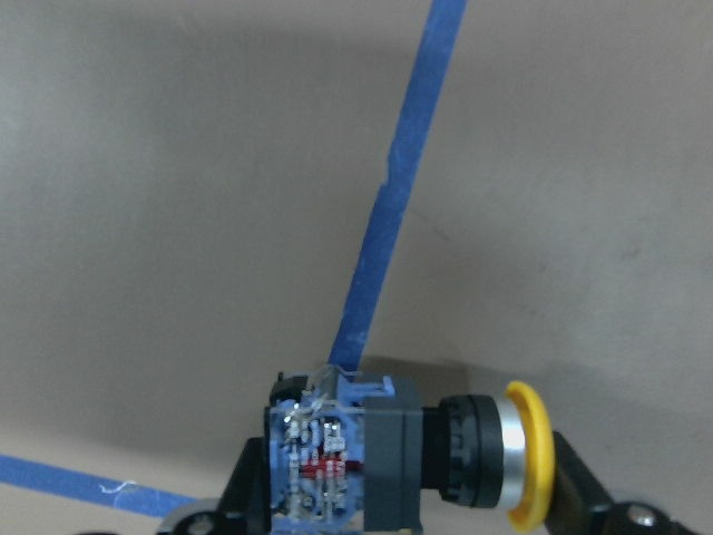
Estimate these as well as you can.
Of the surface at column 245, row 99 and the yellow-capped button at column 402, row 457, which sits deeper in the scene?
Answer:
surface at column 245, row 99
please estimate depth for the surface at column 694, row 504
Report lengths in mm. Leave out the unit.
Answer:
188
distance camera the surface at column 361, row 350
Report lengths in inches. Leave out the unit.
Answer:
6.7
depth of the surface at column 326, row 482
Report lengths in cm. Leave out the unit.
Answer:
13.2
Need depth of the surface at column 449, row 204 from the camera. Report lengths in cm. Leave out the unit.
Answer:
16.5
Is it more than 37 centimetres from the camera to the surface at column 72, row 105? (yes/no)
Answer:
no
